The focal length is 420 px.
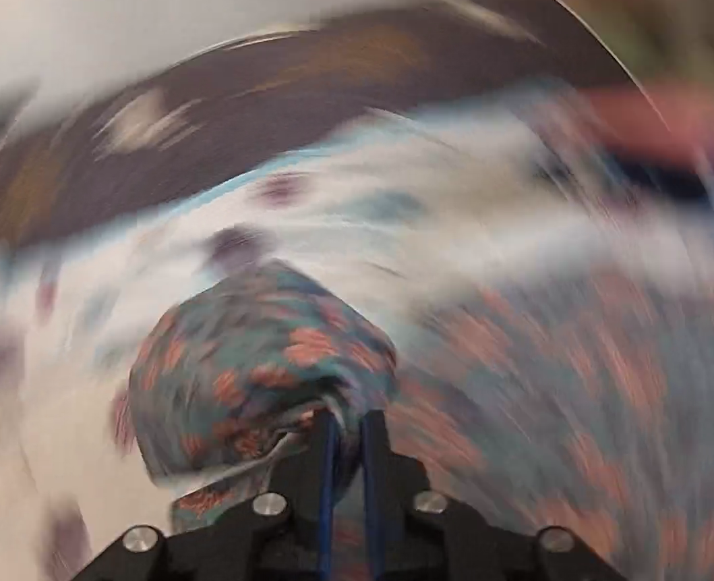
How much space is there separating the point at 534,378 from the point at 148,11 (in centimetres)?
127.9

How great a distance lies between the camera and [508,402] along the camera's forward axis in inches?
8.77

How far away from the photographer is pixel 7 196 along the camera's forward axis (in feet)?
2.522

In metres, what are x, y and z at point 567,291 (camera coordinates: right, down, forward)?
(0.162, -0.002, 0.291)

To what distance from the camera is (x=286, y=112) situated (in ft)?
2.798

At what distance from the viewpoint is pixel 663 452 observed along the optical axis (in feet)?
0.520

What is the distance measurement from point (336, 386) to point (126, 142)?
991 mm

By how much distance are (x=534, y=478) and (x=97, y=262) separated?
31.52 inches

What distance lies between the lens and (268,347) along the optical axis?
124 millimetres

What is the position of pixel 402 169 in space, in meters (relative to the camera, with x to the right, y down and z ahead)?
(0.079, -0.210, 0.694)

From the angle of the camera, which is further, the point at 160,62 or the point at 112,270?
the point at 160,62

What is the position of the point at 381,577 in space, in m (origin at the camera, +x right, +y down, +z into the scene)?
(0.005, 0.052, 0.062)

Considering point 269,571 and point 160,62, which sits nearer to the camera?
point 269,571

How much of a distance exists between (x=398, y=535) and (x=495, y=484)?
0.442 feet

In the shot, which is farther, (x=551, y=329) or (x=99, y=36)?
(x=99, y=36)

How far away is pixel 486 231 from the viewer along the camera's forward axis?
408mm

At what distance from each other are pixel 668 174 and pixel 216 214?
0.675 metres

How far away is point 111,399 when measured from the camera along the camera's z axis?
1.299ft

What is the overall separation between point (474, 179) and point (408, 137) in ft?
0.524

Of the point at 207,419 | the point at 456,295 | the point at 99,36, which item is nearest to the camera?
the point at 207,419

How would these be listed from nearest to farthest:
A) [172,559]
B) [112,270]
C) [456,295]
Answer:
[172,559]
[456,295]
[112,270]

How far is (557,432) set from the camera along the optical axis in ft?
0.637

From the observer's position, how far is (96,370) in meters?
0.472
